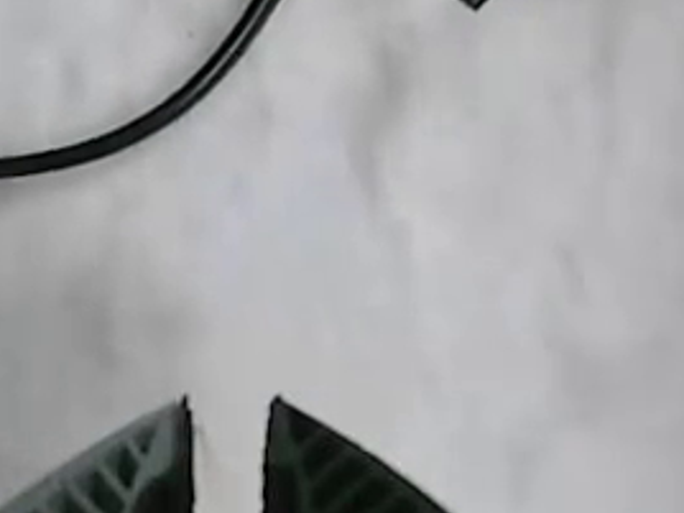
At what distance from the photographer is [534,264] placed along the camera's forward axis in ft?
0.50

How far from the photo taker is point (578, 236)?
0.503ft

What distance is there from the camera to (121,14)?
15.7cm

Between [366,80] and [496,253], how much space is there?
0.03 meters

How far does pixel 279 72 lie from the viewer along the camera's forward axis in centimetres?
15.5

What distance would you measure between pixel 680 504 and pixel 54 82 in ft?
0.33

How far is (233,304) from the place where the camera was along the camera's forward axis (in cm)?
15.6

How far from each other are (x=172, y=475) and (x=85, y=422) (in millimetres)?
42

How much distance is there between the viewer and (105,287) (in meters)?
0.16

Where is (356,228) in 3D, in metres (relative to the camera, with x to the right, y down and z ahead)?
(0.002, -0.004, 0.155)

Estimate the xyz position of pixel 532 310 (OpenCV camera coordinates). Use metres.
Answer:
(0.024, 0.007, 0.154)

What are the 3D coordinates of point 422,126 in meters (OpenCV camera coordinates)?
(0.011, -0.017, 0.154)

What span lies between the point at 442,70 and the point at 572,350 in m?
0.04

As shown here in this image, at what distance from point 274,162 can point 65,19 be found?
0.117 ft

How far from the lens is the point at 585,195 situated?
15.3cm

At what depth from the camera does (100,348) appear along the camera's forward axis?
0.515 feet

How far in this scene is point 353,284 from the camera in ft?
0.51
